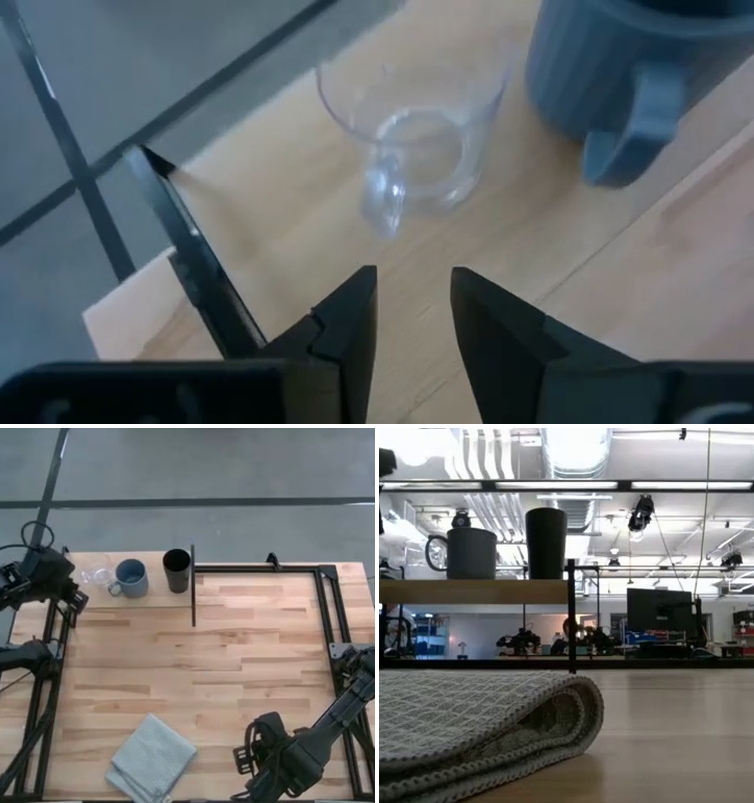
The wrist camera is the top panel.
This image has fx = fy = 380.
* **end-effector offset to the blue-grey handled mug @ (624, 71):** Right: 81 millimeters; up: 58 millimeters; forward: 54 millimeters.
